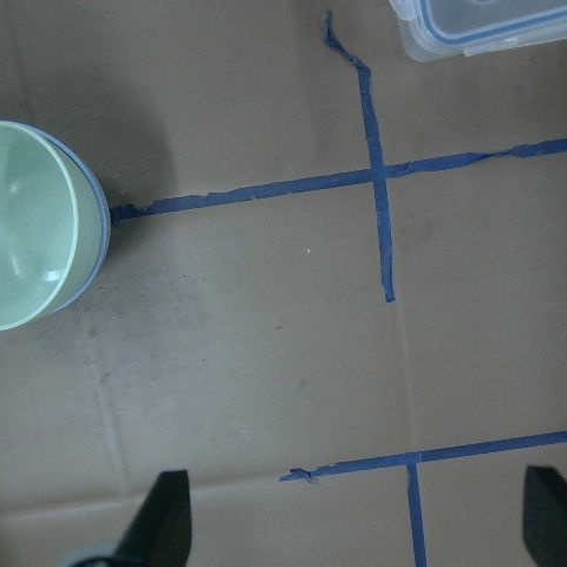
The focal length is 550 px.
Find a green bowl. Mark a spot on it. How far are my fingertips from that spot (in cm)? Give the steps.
Where the fingertips would meet: pixel (354, 485), depth ≈ 16.0 cm
Green bowl: pixel (20, 219), depth ≈ 41.8 cm
Ahead = object depth - fingertip depth = 41.8 - 16.0 = 25.8 cm
Right of the fingertips ≈ -23.9 cm
Down from the fingertips ≈ -10.7 cm
Total distance = √(ahead² + right² + down²) = √(25.8² + (-23.9)² + (-10.7)²) = 36.8 cm
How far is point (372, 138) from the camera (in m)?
0.416
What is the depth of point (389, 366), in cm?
44.8
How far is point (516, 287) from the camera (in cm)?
43.5
